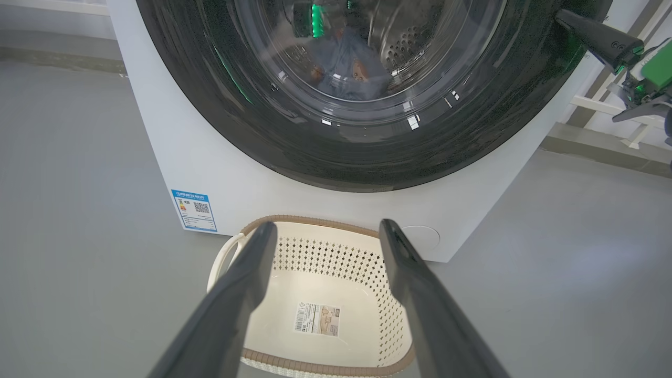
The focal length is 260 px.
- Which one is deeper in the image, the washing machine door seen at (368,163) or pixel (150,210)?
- pixel (150,210)
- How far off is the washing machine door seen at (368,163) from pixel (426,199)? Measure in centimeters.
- 15.1 centimeters
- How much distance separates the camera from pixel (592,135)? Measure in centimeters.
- 118.3 centimeters
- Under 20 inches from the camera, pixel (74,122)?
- no
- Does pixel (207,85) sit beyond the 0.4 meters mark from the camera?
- no
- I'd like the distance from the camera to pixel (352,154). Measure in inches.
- 14.1 inches
